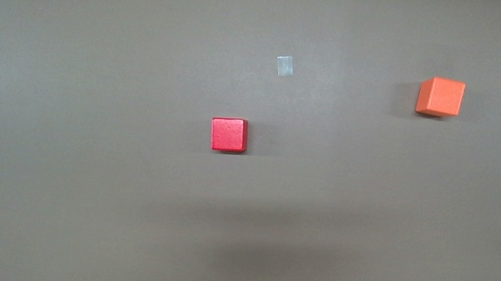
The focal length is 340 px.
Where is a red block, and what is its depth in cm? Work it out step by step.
Location: (229, 132)
Endpoints: (212, 134), (247, 135)
Apparent size = sqrt((247 - 212)^2 + (135 - 134)^2) = 35 px
Actual size ≈ 5.3 cm
Depth = focal length * actual size / apparent size = 340 * 5.3 / 35 = 51.5 cm
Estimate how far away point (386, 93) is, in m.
0.546
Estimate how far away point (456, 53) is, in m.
0.536
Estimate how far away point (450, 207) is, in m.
0.574
